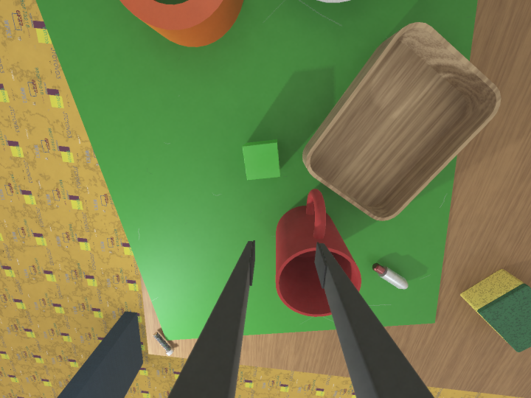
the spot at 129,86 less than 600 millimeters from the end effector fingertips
yes
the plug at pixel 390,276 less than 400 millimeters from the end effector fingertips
yes
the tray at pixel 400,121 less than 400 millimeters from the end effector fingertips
yes
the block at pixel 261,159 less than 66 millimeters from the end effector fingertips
no
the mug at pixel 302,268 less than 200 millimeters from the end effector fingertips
yes
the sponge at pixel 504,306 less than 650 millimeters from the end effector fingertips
yes
